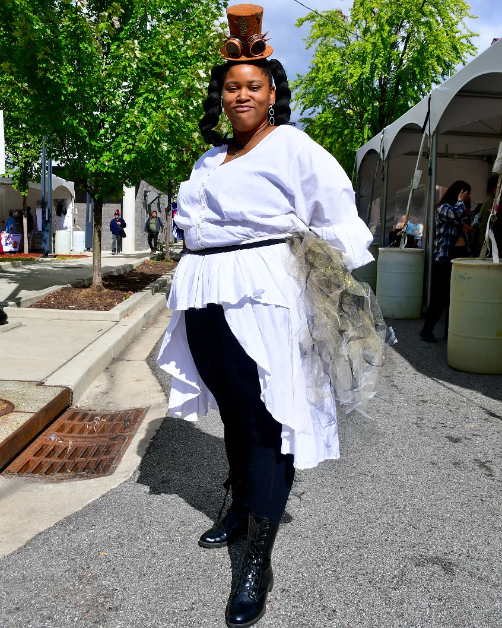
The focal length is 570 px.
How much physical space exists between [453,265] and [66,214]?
63.0 feet

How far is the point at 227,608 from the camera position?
1944mm

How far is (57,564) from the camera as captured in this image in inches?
88.2

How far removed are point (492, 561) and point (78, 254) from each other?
844 inches

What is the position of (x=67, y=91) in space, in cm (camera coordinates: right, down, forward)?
(-260, -315, 803)

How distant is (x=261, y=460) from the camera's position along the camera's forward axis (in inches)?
78.5

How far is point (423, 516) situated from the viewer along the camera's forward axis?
2674 millimetres

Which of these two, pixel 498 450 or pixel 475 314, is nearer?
pixel 498 450

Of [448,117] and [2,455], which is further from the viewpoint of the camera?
[448,117]

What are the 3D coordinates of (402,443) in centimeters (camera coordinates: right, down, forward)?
(97, 83, 364)

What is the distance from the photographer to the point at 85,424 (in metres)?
3.96

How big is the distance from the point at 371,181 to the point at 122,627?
42.8ft

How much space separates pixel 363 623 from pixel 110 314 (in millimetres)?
6042

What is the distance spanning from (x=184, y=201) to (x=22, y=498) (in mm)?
1770

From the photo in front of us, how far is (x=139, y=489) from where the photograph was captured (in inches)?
115

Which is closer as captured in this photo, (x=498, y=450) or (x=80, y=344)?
(x=498, y=450)

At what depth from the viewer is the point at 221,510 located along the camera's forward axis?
98.4 inches

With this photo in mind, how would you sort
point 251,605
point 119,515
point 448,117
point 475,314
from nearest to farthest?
point 251,605 → point 119,515 → point 475,314 → point 448,117

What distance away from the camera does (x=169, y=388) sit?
482 cm

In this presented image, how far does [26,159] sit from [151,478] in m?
18.7

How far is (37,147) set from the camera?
18.7m

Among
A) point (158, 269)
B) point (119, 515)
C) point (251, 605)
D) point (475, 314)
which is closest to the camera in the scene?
point (251, 605)

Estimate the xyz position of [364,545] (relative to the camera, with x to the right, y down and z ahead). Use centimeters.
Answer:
(48, 98, 241)
